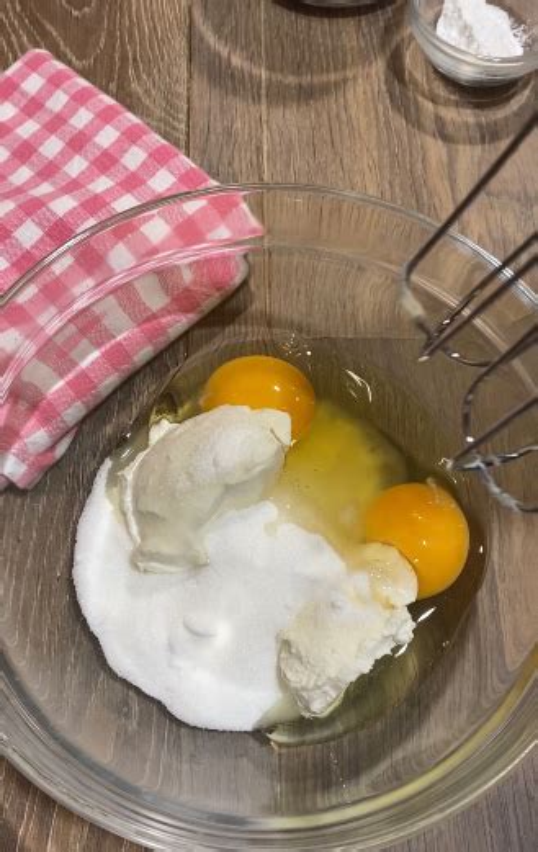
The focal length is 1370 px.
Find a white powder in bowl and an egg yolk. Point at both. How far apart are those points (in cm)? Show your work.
White powder in bowl: pixel (201, 612), depth ≈ 48.6 cm
Egg yolk: pixel (422, 532), depth ≈ 49.2 cm
Gap across the image ≈ 8.4 cm
Depth gap = 49.2 - 48.6 = 0.6 cm
Total distance = √(gap across the image² + depth gap²) = √(8.4² + 0.6²) = 8.4 cm
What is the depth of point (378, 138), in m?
0.580
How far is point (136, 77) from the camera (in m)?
0.583
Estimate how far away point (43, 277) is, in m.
0.503
